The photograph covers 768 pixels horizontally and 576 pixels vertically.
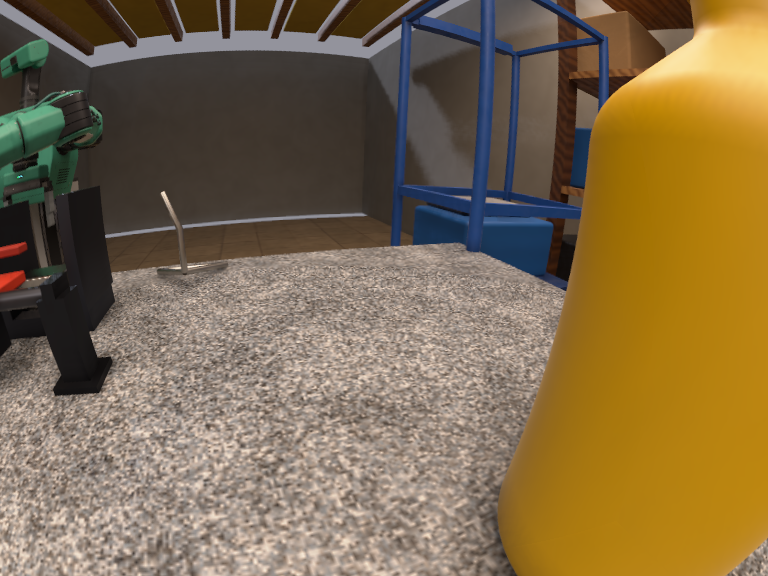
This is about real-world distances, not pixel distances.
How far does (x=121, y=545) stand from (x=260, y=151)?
573.4cm

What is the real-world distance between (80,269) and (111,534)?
0.351 m

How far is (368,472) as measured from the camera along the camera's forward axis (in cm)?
22.1

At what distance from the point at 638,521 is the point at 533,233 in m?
1.089

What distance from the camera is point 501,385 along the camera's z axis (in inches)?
12.75

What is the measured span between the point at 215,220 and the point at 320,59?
320.8cm

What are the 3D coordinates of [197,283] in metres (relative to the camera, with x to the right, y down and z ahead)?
(-0.325, -0.008, 0.541)

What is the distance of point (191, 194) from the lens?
4.794 meters

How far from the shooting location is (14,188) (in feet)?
1.281

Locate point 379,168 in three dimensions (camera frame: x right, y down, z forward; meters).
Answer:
(-0.071, -1.881, 5.200)

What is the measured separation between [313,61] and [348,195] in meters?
2.463

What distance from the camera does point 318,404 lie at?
28.9cm

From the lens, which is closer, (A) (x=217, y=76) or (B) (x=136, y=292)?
(B) (x=136, y=292)

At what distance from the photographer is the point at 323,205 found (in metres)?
5.782

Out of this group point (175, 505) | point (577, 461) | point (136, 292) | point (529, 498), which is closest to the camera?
point (577, 461)

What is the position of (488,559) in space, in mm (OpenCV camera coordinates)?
(62, 161, 153)

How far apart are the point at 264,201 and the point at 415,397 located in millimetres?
5635

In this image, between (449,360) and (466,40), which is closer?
(449,360)

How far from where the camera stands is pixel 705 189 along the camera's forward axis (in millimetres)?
60

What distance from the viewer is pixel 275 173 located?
5.252m

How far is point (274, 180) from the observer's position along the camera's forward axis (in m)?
5.287

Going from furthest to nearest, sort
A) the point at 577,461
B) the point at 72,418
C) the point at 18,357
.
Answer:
the point at 18,357
the point at 72,418
the point at 577,461

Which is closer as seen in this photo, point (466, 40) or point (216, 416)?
point (216, 416)
